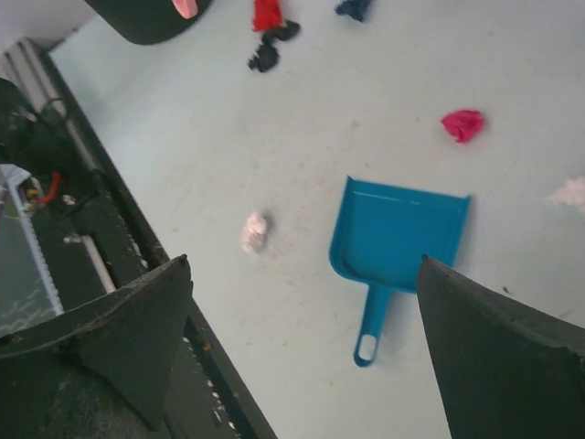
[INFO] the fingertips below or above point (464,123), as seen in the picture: Below.
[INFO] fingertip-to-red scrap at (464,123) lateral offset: 16.5 cm to the right.
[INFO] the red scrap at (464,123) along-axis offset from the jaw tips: 25.2 cm.
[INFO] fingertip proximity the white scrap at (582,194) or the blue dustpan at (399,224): The blue dustpan.
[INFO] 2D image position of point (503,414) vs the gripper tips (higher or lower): Lower.
